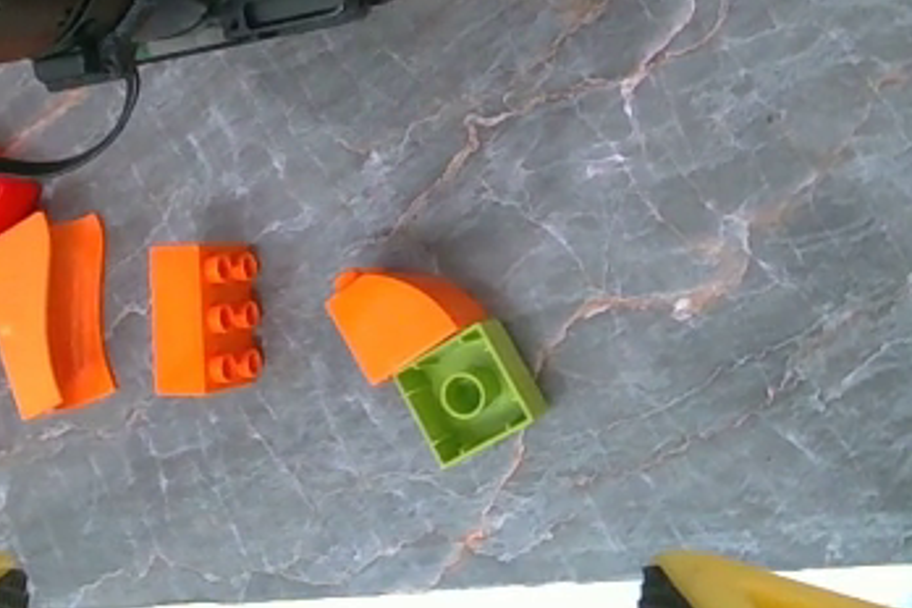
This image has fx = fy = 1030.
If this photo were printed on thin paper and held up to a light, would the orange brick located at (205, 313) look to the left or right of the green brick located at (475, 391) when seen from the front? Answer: left
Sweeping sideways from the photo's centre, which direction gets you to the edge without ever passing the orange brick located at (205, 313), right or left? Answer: right
